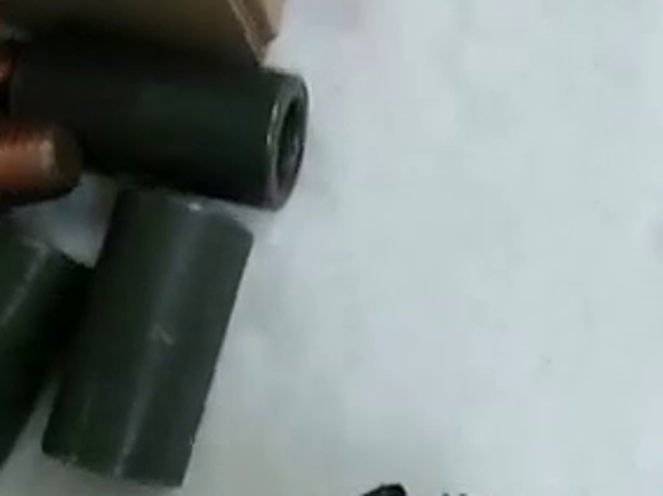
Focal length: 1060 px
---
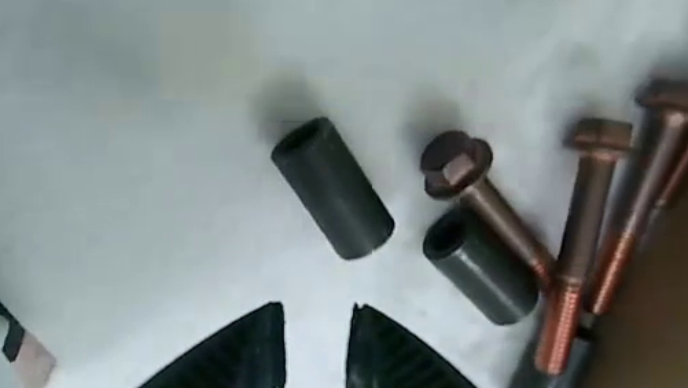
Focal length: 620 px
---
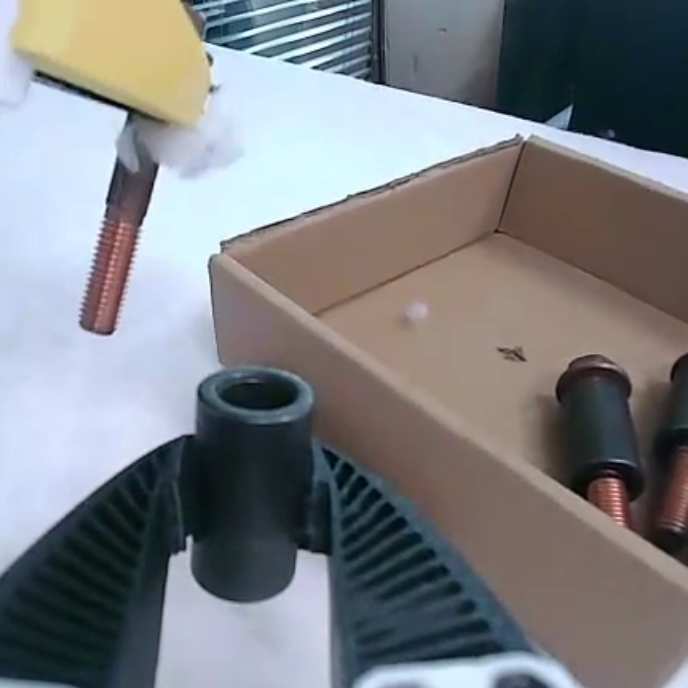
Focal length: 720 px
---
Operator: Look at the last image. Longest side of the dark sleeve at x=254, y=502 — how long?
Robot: 4.0 centimeters
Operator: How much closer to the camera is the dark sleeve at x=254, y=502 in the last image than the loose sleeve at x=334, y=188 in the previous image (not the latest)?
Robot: 4.5 centimeters
